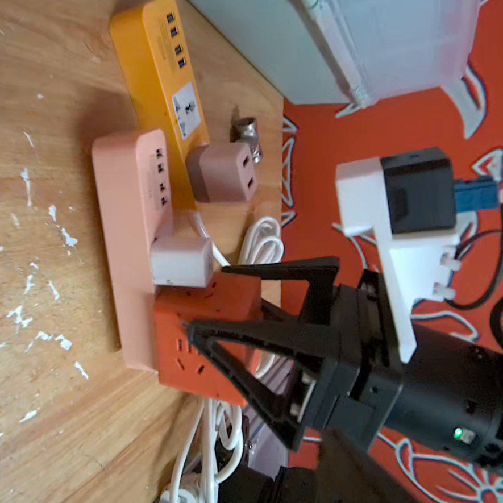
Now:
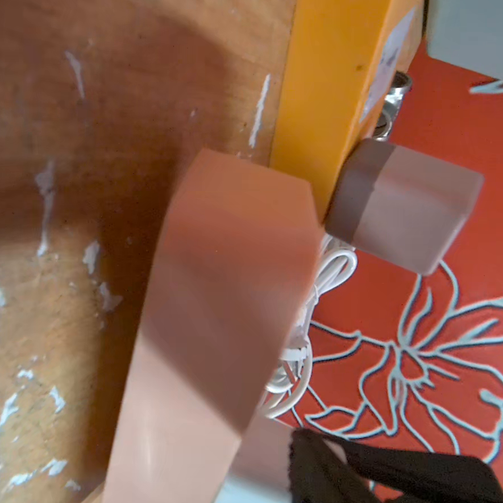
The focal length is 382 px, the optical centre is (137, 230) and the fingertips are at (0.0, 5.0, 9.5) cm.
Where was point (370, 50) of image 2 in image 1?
[164, 105]
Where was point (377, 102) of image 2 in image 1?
[195, 128]
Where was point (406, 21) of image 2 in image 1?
[187, 87]
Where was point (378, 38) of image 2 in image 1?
[165, 98]
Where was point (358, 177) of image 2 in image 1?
[194, 164]
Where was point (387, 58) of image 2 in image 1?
[183, 107]
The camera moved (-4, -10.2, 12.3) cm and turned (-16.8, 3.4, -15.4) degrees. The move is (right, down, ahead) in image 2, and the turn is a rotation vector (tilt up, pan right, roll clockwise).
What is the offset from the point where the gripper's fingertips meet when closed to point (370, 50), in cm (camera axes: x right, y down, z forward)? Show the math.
Same point in image 1: (164, 105)
Lens distortion: small
With the camera's turn undone = (164, 105) rotated by (16.8, -3.4, 15.4) degrees = (197, -23)
Disparity in x = 197 - 370 = -173 px
Pixels from centre = 197 - 137 = 60 px
Depth = (focal length * move right - pixels from centre * move ahead) / disparity = (382 * (-4) - 60 * 12.3) / (-173) = (-1528 - 738) / (-173) = -2266 / (-173) = 13.1 cm
Right of the camera: about 8.0 cm
Down from the camera: about -5.8 cm
From the fingertips = (right, down, depth) - fingertips = (8.0, -5.8, 13.1) - (0.0, 5.0, 9.5) = (8.0, -10.8, 3.6) cm
Between the fingers? no
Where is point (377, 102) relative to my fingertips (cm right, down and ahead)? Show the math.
Same point in image 1: (195, 128)
Lens distortion: small
With the camera's turn undone = (195, 128) rotated by (16.8, -3.4, 15.4) degrees = (222, 17)
Disparity in x = 222 - 377 = -155 px
Pixels from centre = 222 - 137 = 85 px
Depth = (focal length * move right - pixels from centre * move ahead) / disparity = (382 * (-4) - 85 * 12.3) / (-155) = (-1528 - 1045.5) / (-155) = -2573.5 / (-155) = 16.6 cm
Right of the camera: about 10.4 cm
Down from the camera: about -5.2 cm
From the fingertips = (right, down, depth) - fingertips = (10.4, -5.2, 16.6) - (0.0, 5.0, 9.5) = (10.4, -10.2, 7.1) cm
Between the fingers? no
